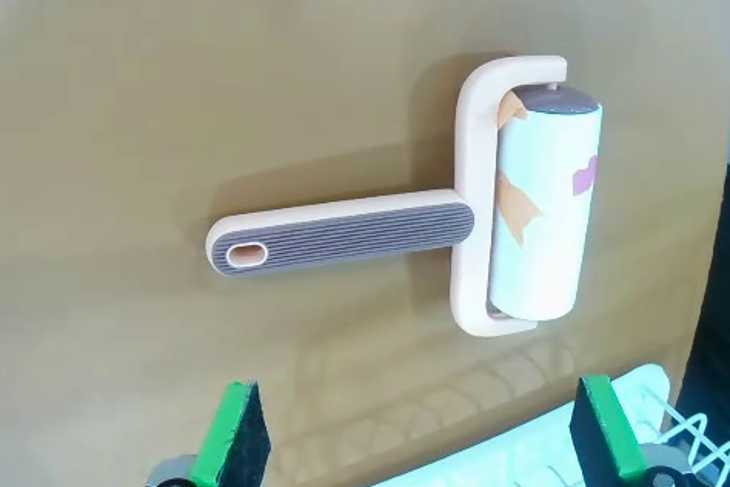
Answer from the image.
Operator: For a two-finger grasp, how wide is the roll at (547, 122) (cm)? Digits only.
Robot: 4.2
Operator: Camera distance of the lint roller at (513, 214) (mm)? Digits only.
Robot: 237
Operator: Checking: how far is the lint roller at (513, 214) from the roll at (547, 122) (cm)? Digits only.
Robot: 4.4
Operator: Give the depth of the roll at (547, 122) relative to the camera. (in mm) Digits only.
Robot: 213
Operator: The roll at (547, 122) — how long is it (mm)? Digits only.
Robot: 107
